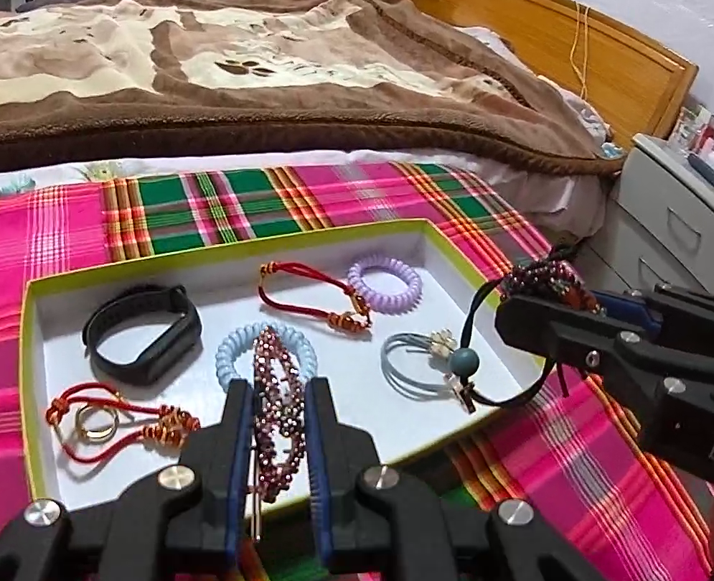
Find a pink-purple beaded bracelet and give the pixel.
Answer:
[277,396]

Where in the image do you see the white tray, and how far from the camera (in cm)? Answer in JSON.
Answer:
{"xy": [426, 234], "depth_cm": 33.5}

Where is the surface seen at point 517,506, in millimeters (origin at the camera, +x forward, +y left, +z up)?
(73, -32, -40)

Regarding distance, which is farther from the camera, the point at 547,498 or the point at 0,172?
the point at 0,172

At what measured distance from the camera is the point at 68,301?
0.21 metres

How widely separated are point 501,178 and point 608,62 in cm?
87.4

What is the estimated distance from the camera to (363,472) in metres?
0.08

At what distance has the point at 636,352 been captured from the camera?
0.11 meters

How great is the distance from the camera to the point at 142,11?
106.9cm

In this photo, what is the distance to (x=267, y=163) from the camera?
0.49m

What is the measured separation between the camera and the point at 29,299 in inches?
7.33

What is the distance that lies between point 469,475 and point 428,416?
42 millimetres

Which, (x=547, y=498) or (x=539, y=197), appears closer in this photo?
(x=547, y=498)

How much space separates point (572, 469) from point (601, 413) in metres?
0.06

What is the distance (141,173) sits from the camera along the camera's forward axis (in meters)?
0.42

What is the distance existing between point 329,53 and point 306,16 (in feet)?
1.36

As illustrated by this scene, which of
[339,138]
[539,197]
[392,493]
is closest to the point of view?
[392,493]

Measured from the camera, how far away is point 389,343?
0.27 m

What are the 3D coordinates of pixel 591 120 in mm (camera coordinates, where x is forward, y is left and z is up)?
(1096, -710, 478)
